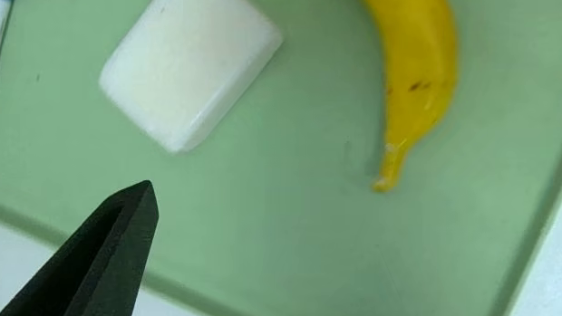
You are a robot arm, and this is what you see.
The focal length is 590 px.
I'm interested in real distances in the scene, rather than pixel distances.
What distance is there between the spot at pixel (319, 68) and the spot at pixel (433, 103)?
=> ~7 cm
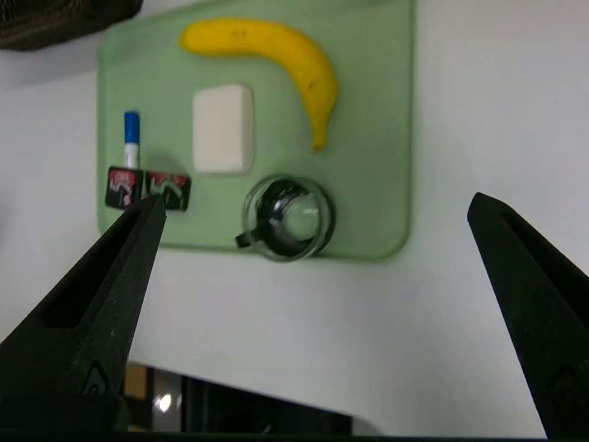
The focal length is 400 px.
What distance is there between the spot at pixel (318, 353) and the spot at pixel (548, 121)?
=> ~27 cm
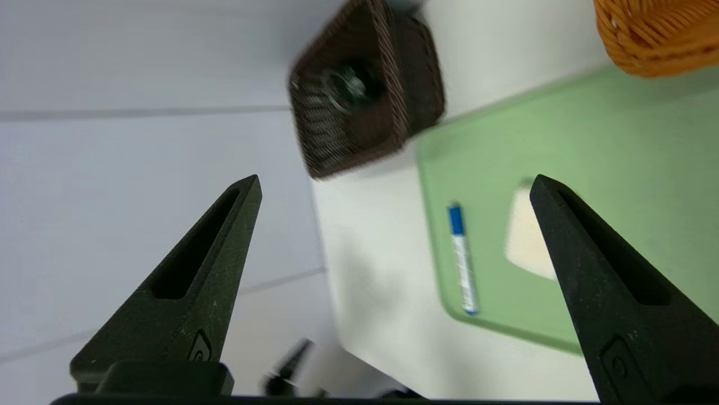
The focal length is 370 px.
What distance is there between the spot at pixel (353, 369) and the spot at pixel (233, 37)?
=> ~82 cm
